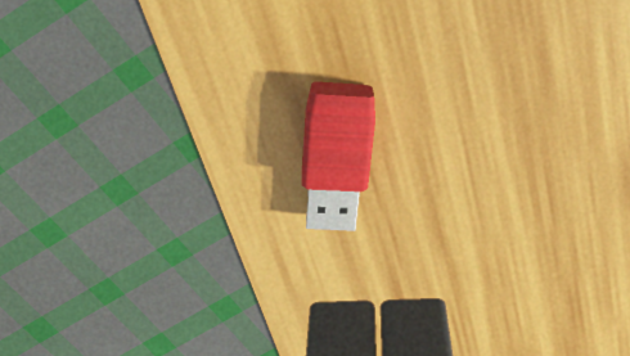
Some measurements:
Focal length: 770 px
By my estimate, the USB stick near (x=337, y=152) is 0.174 m from the camera.
Along the camera's viewing axis, the surface at (x=624, y=95) is 0.178 m out.
Between the surface at (x=485, y=271) and the USB stick near (x=337, y=152), the distance is 0.057 m.
